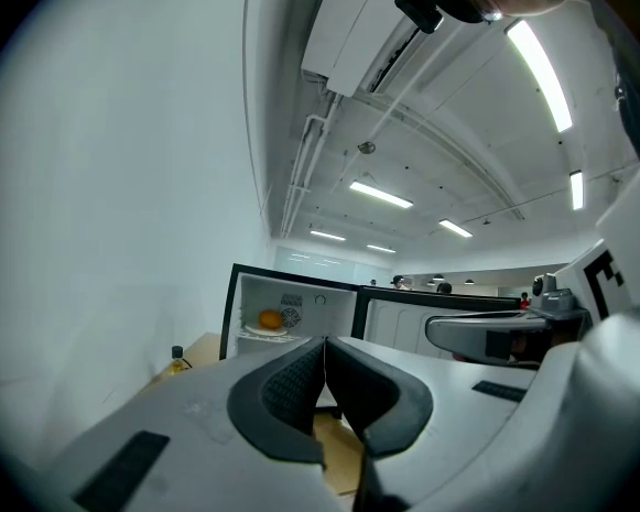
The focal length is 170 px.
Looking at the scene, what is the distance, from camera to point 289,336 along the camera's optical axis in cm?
57.3

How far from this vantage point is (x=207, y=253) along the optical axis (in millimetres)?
784

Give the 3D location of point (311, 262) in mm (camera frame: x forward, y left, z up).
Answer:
(4896, 260, -196)

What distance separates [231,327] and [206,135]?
2.272 ft

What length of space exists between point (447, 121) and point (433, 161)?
34.78 inches

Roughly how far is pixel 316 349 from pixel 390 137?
9.126 ft

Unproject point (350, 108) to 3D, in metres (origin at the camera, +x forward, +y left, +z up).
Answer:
(1.681, -0.390, 1.884)

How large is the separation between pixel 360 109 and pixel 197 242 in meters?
2.327

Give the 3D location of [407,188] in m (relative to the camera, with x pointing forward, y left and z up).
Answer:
(2.997, -1.758, 1.361)

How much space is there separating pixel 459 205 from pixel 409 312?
13.334ft

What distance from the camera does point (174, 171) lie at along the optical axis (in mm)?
377

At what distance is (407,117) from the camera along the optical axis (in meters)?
1.513

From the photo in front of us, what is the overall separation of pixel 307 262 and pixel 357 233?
179.1 cm

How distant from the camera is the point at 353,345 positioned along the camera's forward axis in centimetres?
8.9

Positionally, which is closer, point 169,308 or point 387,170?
point 169,308

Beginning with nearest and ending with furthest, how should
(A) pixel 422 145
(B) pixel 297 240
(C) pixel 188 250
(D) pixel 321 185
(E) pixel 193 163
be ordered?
(E) pixel 193 163
(C) pixel 188 250
(A) pixel 422 145
(D) pixel 321 185
(B) pixel 297 240

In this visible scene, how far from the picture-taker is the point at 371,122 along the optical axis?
1823 millimetres

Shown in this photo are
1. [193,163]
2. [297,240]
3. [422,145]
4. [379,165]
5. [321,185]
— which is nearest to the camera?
[193,163]

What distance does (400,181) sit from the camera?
2.843 m

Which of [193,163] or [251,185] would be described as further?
[251,185]

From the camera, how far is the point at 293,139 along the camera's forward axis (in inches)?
87.02

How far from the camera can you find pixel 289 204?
322.3 centimetres
